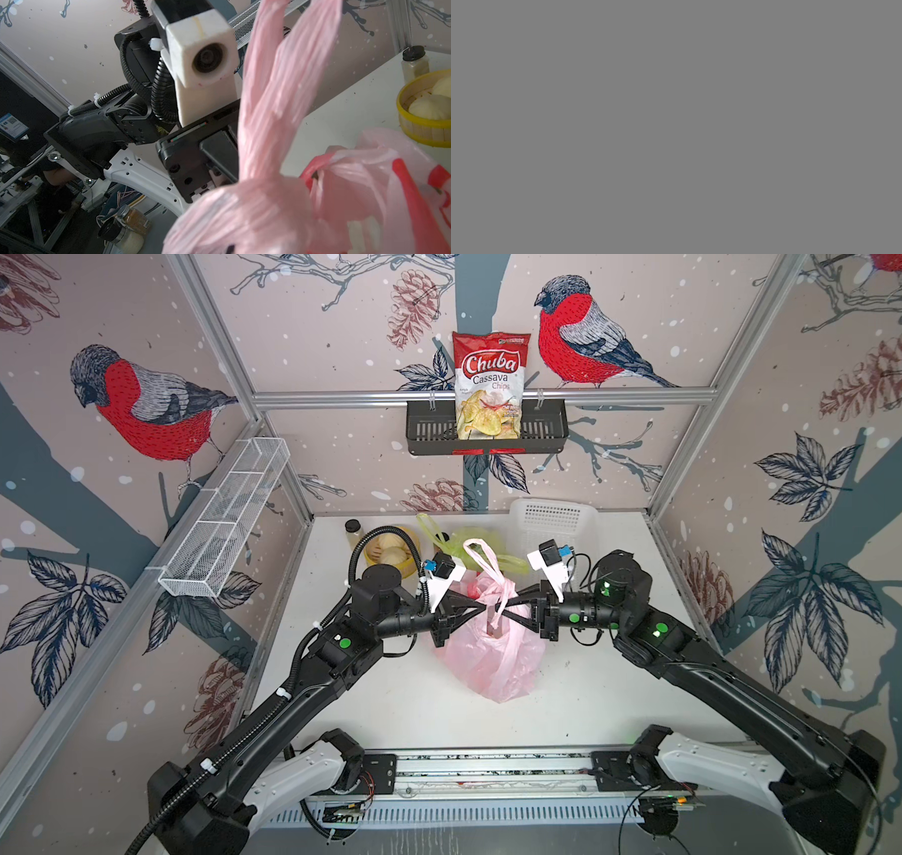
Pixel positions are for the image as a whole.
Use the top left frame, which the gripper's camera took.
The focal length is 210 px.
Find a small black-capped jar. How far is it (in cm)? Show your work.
Position in the image: (415, 66)
Edges: (411, 46), (417, 76)
Apparent size = √((417 − 411)² + (76 − 46)²) = 31 px
Physical size ≈ 7.1 cm
Depth = focal length × physical size ÷ apparent size = 210 × 7.1 ÷ 31 = 48.1 cm
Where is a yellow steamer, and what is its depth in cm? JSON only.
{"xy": [444, 131], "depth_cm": 39.9}
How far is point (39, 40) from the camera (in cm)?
54.8
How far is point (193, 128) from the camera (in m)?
0.165
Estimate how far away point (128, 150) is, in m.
0.443
